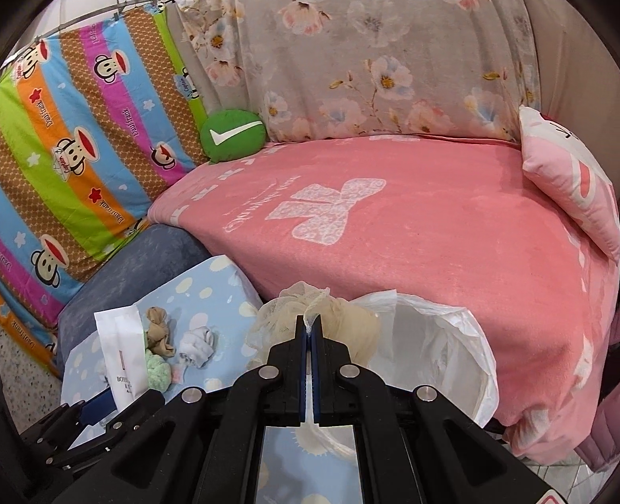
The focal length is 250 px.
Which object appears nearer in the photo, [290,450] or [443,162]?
[290,450]

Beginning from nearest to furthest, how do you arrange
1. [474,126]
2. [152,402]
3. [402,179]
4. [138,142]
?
[152,402]
[402,179]
[474,126]
[138,142]

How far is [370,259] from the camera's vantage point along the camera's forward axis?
1.291ft

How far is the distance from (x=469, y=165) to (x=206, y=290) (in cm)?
73.4

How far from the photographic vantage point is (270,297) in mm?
636

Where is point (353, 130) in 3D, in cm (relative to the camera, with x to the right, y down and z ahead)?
(18.2, -51.1, 93.5)

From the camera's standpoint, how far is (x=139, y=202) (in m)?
0.94

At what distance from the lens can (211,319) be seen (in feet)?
1.41

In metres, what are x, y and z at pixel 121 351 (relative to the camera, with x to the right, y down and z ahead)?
(-0.138, 0.071, 0.130)

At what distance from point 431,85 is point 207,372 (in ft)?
3.19

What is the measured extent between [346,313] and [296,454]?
219 millimetres

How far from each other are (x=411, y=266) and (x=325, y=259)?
0.483ft

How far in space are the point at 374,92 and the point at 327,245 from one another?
67.9 cm

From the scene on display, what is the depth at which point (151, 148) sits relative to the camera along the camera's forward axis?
2.979 feet

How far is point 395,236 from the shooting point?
1.369ft

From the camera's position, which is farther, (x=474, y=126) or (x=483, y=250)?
(x=474, y=126)

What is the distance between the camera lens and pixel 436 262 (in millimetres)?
347

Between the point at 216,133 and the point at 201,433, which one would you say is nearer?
the point at 201,433

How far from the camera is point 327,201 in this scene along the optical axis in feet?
1.87

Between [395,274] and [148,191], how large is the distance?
1.13 metres

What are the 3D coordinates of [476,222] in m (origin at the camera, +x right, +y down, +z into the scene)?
(0.309, -0.058, 0.380)

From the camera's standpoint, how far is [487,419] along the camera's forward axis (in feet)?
0.54

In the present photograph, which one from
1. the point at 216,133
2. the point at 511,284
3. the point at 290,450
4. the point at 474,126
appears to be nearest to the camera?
the point at 290,450
